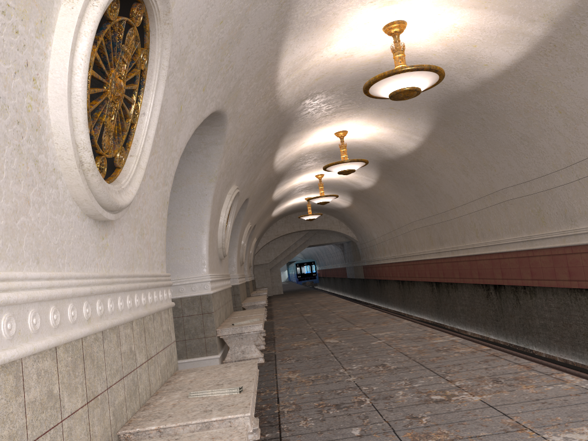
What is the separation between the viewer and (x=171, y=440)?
82.1 inches

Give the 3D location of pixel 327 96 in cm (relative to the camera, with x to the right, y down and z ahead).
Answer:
(56, -206, 848)

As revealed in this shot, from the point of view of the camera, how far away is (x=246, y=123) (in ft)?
21.6

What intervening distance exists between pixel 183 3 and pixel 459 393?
3.46 meters

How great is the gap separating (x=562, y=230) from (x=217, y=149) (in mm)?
5770

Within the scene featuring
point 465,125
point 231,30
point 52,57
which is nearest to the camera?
point 52,57

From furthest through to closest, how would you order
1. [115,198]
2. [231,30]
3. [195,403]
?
[231,30]
[195,403]
[115,198]

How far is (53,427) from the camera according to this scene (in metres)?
1.70

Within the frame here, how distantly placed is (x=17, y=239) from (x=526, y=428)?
300cm

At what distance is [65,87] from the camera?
71.1 inches

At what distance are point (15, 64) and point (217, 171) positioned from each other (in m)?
4.78

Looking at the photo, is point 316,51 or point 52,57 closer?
point 52,57

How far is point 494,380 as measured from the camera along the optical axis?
169 inches

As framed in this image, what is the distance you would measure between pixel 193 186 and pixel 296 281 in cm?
4402

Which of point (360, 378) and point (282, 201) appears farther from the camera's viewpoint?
point (282, 201)

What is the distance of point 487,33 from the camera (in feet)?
21.1

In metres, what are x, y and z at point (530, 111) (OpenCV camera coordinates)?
(3.52, -1.62, 7.56)

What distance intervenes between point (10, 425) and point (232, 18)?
130 inches

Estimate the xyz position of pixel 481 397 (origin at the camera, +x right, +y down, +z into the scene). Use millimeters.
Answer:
(1420, 1342, 3857)

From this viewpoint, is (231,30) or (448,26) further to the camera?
(448,26)

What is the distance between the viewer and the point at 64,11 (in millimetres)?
1798

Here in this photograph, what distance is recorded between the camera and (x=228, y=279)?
9476mm

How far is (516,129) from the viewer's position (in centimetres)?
818
